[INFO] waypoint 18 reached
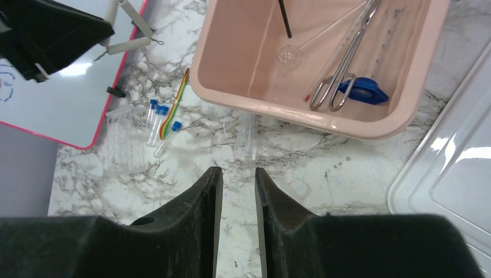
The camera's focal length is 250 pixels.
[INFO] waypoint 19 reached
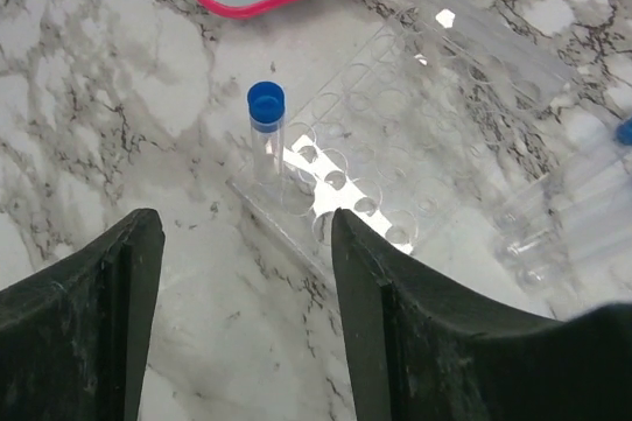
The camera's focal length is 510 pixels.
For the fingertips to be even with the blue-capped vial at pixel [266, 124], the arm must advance 3.9 centimetres.
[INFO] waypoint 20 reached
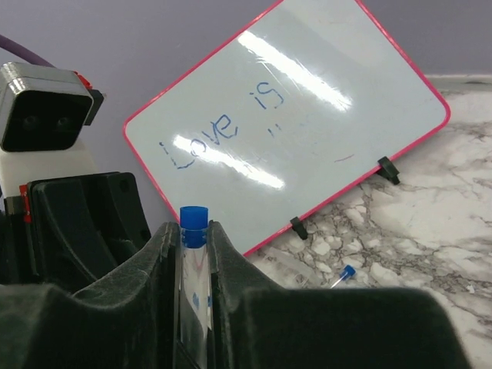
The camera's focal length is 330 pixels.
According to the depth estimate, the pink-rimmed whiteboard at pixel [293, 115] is 50.5 centimetres from the camera.
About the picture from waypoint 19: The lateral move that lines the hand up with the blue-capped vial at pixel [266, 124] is 0.7 centimetres right.
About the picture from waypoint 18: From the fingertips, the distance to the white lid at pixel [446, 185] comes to 24.5 centimetres.
